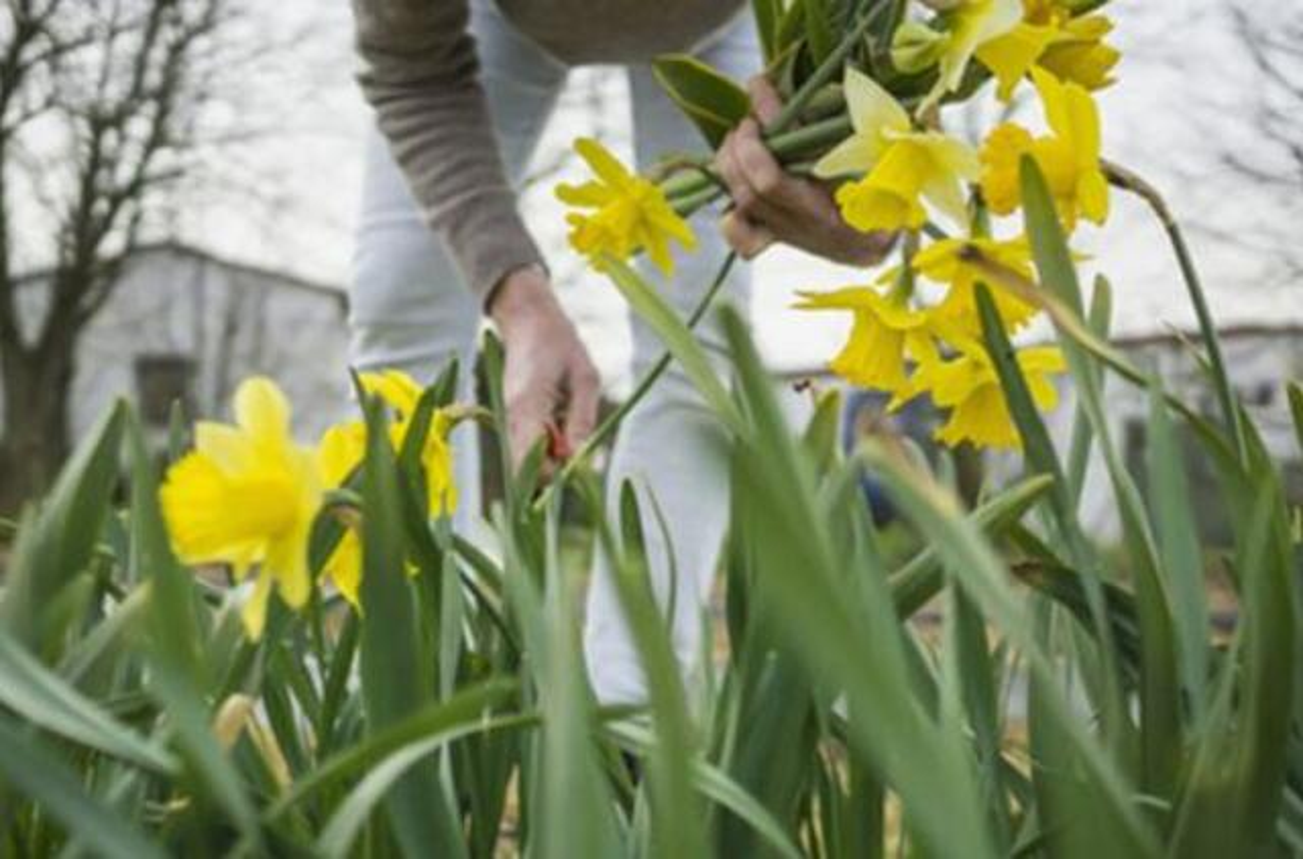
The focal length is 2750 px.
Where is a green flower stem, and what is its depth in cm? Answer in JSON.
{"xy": [1192, 290], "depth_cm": 147.3}
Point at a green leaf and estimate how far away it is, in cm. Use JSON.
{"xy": [1179, 548], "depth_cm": 141.9}
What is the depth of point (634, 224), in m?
1.769
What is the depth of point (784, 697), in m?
1.349
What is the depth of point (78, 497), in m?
1.345
